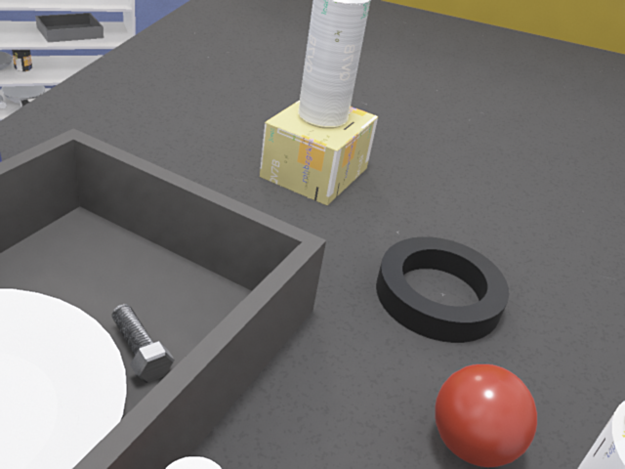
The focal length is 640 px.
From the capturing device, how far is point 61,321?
46.4 cm

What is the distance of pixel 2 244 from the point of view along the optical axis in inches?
21.17

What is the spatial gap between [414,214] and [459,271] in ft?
0.334

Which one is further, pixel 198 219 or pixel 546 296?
pixel 546 296

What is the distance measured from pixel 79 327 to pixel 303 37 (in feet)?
2.388

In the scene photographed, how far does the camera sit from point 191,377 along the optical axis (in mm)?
373

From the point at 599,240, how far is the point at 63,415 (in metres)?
0.552

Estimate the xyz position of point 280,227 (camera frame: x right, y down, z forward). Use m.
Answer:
(-0.025, -0.006, 0.502)

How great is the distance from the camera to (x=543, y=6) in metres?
1.213

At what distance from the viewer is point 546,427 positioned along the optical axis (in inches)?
18.71

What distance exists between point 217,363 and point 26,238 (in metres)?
0.261

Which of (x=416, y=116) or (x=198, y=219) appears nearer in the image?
(x=198, y=219)

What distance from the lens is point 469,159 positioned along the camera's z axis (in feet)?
2.608

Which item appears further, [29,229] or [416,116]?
[416,116]

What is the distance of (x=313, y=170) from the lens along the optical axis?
65.6cm

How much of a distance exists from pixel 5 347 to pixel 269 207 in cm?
28.4

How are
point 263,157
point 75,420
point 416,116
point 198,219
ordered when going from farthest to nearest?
1. point 416,116
2. point 263,157
3. point 198,219
4. point 75,420

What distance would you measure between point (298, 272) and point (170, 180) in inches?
5.74

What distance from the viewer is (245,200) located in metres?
0.657

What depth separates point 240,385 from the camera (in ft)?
1.480

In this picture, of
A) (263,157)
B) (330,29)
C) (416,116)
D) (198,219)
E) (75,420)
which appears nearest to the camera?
(75,420)

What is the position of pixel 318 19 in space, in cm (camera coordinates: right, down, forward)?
(0.6, -20.1, 60.0)

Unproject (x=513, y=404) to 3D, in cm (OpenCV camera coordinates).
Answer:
(12.7, 10.7, 40.6)
